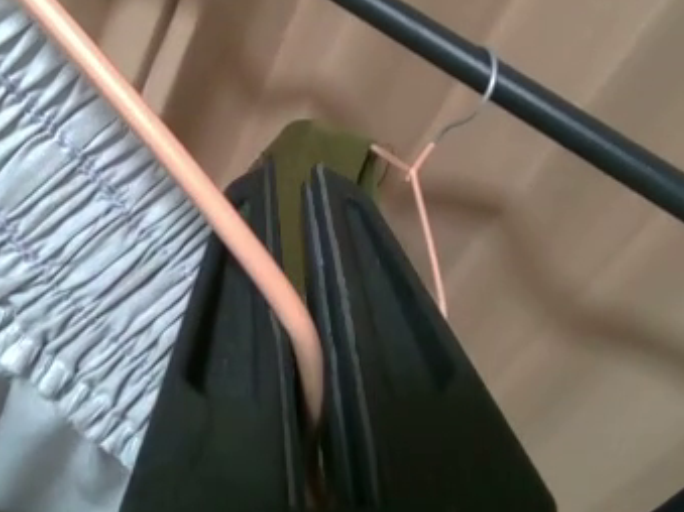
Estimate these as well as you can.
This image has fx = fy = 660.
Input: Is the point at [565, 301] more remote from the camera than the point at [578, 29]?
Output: Yes
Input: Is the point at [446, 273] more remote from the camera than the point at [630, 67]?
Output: Yes
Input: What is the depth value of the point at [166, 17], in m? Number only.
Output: 0.64
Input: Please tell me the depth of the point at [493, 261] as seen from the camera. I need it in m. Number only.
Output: 0.64
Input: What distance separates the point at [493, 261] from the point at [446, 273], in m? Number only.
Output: 0.05
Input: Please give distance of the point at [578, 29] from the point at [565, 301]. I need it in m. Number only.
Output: 0.24
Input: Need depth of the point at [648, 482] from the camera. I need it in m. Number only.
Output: 0.68
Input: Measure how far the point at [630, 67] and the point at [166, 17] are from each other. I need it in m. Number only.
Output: 0.42
